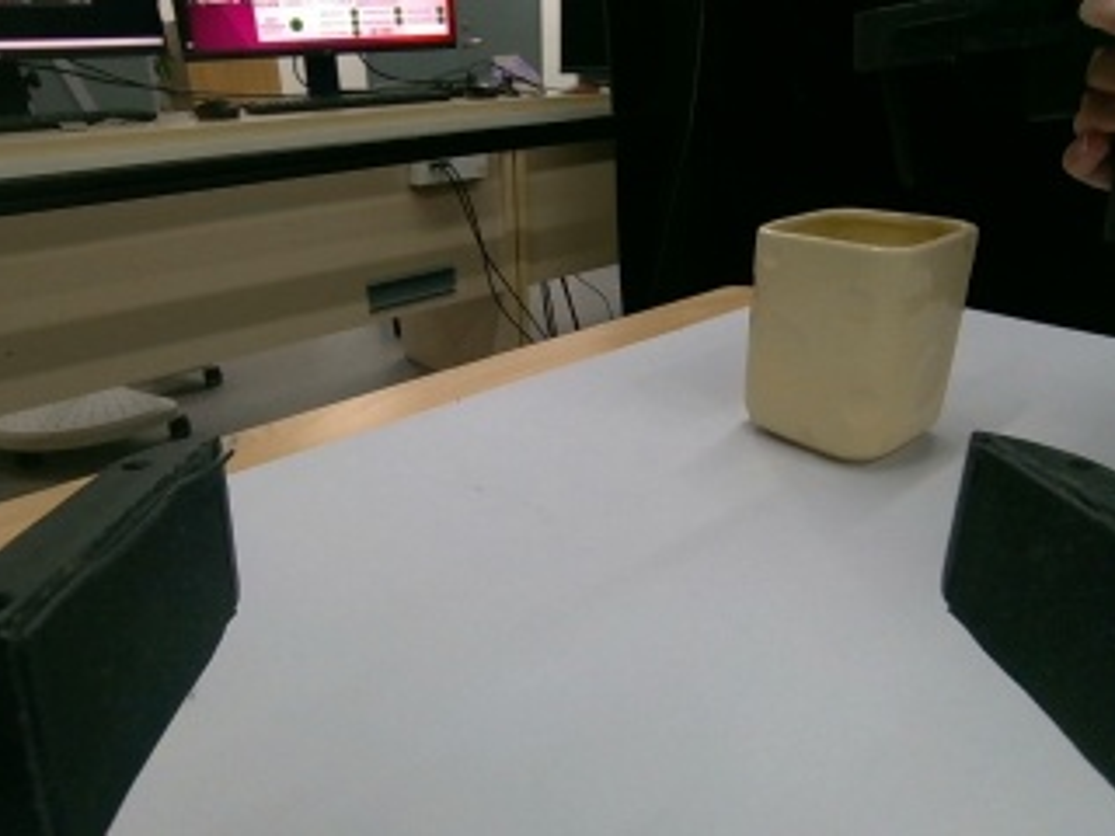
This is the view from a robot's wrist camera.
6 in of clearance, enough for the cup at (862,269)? yes
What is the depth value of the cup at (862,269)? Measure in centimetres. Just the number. 33.3
